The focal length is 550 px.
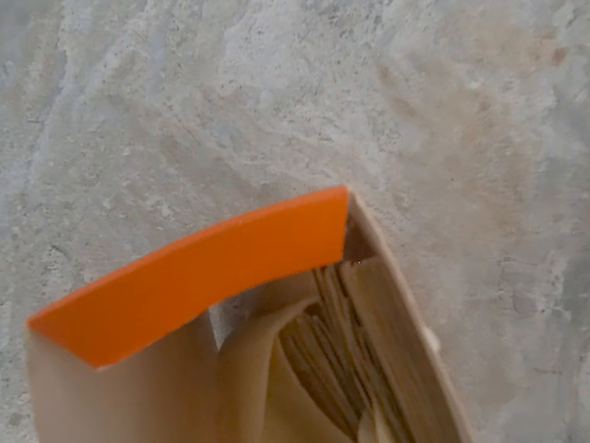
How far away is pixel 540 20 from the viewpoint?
0.614 ft

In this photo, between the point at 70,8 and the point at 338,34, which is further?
the point at 70,8

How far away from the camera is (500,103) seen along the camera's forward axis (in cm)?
18.7

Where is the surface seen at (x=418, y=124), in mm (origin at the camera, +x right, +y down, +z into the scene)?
(42, -30, 192)

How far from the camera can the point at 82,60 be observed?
220 millimetres

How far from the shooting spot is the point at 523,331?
180mm

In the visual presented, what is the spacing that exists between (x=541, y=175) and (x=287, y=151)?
0.086m

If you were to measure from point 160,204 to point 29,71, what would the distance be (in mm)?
78

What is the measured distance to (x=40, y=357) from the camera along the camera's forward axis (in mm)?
82

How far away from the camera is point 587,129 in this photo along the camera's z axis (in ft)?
0.596

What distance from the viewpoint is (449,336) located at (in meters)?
0.185

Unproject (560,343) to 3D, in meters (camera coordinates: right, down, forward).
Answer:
(0.085, 0.037, 0.178)

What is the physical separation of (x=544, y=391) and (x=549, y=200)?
2.26 inches

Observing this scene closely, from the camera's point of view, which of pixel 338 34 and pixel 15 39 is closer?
pixel 338 34

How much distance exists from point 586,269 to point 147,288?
5.90 inches

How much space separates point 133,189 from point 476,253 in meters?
0.128

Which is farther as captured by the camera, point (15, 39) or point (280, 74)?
point (15, 39)

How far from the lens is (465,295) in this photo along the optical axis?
185 mm

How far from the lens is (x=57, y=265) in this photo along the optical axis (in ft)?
0.708

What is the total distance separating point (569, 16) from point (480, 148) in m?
0.048

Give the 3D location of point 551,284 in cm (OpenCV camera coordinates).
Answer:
(8.2, 2.0, 18.0)
